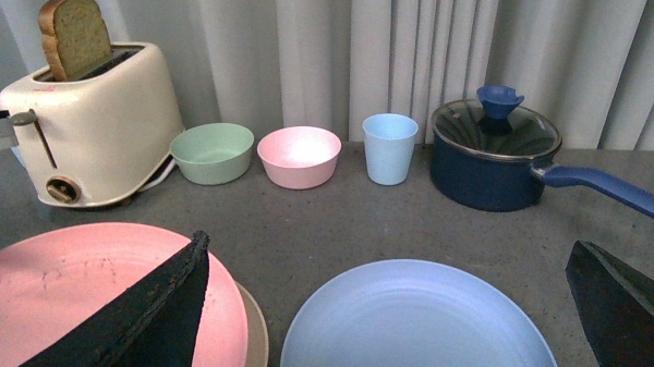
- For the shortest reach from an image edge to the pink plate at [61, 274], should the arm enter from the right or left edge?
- Left.
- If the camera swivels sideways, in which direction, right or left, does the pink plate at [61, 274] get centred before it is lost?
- Left.
